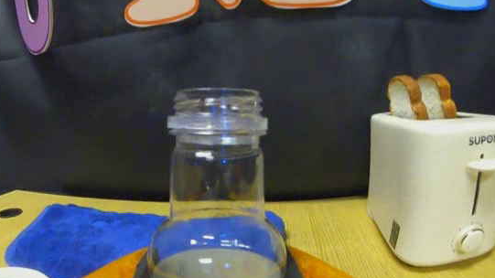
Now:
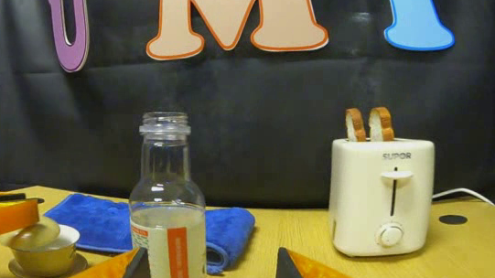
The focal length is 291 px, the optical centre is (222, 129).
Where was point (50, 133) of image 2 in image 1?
[21, 129]
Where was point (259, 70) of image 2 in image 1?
[271, 33]
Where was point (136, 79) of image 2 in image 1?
[116, 53]
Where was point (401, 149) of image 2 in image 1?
[484, 130]
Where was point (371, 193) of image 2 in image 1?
[451, 188]
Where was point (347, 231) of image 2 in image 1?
[418, 236]
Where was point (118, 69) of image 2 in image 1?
[92, 45]
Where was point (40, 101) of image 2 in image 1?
[7, 92]
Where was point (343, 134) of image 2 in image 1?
[384, 108]
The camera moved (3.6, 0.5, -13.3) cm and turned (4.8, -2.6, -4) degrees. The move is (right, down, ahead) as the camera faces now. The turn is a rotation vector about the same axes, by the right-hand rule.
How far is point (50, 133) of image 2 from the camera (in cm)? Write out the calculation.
Same point in image 1: (21, 129)
Lens distortion: too large to triangulate
Estimated depth ≈ 74.3 cm
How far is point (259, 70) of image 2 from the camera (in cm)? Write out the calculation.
Same point in image 1: (271, 33)
Lens distortion: too large to triangulate
Estimated depth ≈ 59.4 cm
